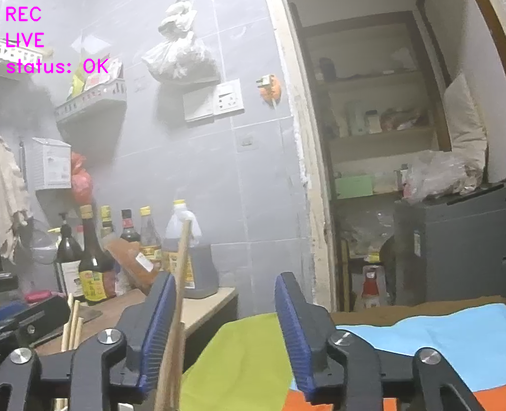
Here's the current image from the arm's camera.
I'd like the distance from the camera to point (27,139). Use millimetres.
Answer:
729 millimeters
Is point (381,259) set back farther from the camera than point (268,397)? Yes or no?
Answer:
yes
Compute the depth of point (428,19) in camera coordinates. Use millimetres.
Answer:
1411 millimeters
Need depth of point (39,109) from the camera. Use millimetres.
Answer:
769 millimeters
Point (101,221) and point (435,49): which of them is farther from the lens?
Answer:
point (435,49)
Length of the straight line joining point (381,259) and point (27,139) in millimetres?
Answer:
1770 millimeters
